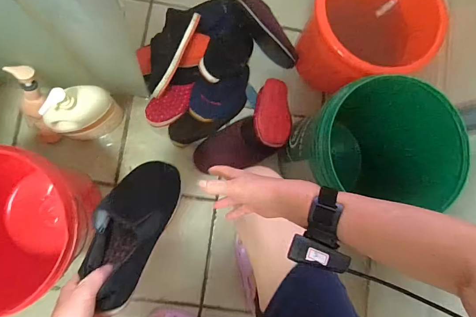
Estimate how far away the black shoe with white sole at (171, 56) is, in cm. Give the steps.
Endpoints: (192, 9), (150, 96)
True span ≈ 25.8 cm
Apparent span = √((192 - 150)² + (96 - 9)²) = 97 px
Focal length ≈ 320 px
Distance = focal length × true span / apparent span = 320 × 25.8 / 97 = 85.1 cm
